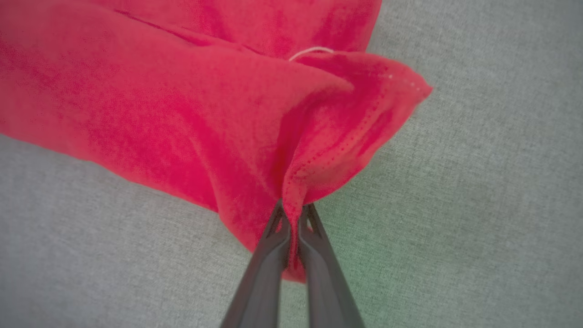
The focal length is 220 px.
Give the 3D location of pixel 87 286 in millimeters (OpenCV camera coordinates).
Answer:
(-125, 76, 133)

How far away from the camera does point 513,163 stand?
0.426 ft

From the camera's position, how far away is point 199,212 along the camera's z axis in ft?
0.421

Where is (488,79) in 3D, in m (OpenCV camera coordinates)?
(0.119, -0.050, 0.132)

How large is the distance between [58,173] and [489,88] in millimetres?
263

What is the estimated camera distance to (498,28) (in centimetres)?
13.4

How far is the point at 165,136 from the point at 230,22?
0.232ft

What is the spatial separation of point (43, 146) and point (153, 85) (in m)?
0.082

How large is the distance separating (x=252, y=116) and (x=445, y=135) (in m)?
0.111

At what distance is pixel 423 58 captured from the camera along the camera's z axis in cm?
13.1

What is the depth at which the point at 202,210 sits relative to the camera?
0.128 meters

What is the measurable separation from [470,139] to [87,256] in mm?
239

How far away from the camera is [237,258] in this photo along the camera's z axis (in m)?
0.129

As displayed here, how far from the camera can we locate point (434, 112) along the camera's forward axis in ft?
0.427

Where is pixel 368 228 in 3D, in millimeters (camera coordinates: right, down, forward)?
(45, 38, 130)

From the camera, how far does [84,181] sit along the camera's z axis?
13.0 cm

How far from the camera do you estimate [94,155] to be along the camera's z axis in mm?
121

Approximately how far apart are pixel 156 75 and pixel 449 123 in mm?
165
